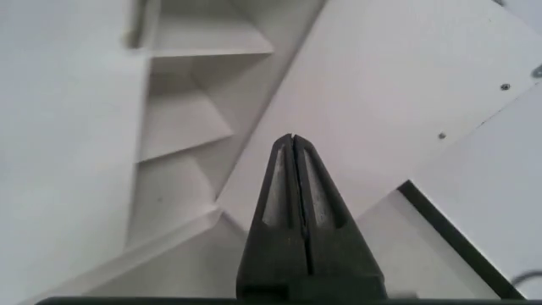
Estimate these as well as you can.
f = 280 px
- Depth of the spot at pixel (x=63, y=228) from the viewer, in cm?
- Depth: 22.5 cm.
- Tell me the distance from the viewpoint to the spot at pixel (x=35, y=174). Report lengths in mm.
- Somewhere near 181 mm.
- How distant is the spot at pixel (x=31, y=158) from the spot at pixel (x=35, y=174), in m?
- Around 0.014 m.
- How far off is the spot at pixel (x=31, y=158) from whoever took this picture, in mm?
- About 173 mm from the camera.
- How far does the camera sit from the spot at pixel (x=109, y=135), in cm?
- About 21.1 cm from the camera.
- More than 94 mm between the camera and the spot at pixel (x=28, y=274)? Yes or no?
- Yes
